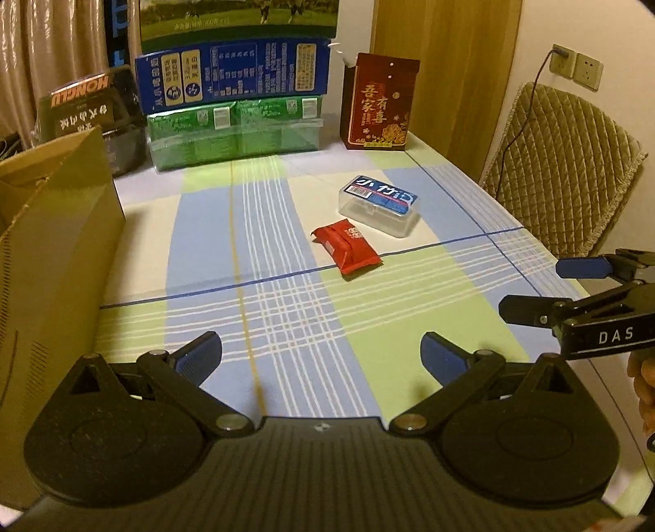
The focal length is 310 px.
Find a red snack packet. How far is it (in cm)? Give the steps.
Pixel: (347, 244)
Edge pixels: (333, 259), (362, 234)
Apparent size = sqrt((362 - 333)^2 + (259 - 234)^2) = 38 px
Real size ≈ 3.8 cm
Depth = focal length * real size / apparent size = 310 * 3.8 / 38 = 31.0 cm
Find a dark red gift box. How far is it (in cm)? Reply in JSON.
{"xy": [380, 102], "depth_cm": 42.6}
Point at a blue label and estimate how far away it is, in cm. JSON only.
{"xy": [379, 204], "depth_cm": 32.0}
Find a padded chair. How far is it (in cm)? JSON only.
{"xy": [561, 163], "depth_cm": 58.4}
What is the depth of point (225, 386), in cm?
19.7
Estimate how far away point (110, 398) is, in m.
0.06
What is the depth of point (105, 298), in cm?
24.0
